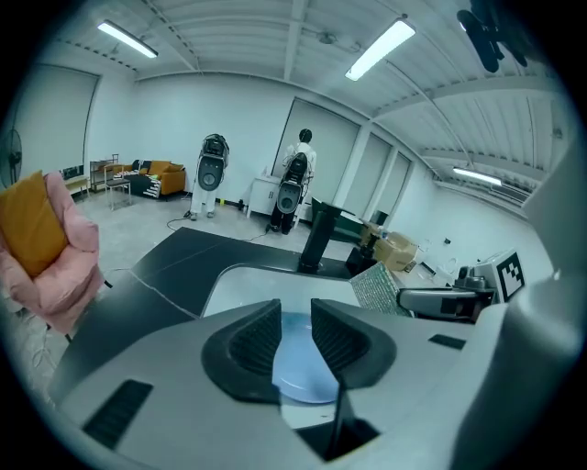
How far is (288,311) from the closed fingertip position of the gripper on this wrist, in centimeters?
30.4

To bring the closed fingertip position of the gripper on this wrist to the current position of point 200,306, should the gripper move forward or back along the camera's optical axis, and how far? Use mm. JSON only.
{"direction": "forward", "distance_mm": 85}

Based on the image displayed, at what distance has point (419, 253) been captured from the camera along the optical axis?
301.0cm

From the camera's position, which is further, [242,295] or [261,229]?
[261,229]

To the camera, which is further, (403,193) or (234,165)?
(403,193)

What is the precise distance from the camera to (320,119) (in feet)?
7.802

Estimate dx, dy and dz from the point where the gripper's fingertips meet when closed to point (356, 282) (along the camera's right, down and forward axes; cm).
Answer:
(10.0, 3.3, 11.2)

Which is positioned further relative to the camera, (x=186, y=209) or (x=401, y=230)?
(x=401, y=230)

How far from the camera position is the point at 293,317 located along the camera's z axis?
0.350 m

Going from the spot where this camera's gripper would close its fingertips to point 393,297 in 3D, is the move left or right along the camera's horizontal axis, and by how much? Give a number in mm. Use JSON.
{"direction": "right", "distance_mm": 131}

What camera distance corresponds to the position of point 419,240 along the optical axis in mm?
3433

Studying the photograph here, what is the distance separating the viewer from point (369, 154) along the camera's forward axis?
2.745m

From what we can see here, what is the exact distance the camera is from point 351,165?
2.769 meters

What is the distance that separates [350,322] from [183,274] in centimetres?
31.1

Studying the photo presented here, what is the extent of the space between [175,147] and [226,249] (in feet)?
10.950

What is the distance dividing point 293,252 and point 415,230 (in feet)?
16.232

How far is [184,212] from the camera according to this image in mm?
1873

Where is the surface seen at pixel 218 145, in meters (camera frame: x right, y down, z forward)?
(-0.963, -1.121, 1.480)

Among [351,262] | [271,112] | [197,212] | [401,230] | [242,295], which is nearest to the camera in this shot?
[242,295]

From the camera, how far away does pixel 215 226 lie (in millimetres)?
1857

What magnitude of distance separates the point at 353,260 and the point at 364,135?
3341mm

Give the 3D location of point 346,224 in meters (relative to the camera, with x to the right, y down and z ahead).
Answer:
(0.949, -0.150, 2.421)

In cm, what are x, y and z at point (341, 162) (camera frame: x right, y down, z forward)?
(106.2, -157.5, 280.1)

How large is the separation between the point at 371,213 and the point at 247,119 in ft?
11.428

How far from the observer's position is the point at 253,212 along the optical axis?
8.895 ft

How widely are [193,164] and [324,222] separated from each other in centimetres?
317.9

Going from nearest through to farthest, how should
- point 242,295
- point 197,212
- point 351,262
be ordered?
point 242,295 → point 351,262 → point 197,212
